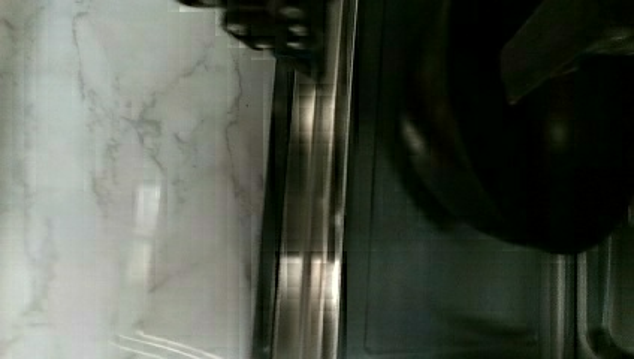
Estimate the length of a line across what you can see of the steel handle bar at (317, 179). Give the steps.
Real size ~ 3.0 cm
Edges: (286, 177), (346, 181)
Apparent size = sqrt((346 - 286)**2 + (181 - 177)**2) = 60 px
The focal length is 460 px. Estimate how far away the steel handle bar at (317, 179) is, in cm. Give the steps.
Depth = focal length * real size / apparent size = 460 * 3.0 / 60 = 23.0 cm
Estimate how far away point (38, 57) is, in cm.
20.9
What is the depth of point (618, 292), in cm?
33.3
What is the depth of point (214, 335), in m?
0.239
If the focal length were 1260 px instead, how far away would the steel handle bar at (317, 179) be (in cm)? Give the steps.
Depth = focal length * real size / apparent size = 1260 * 3.0 / 60 = 63.0 cm
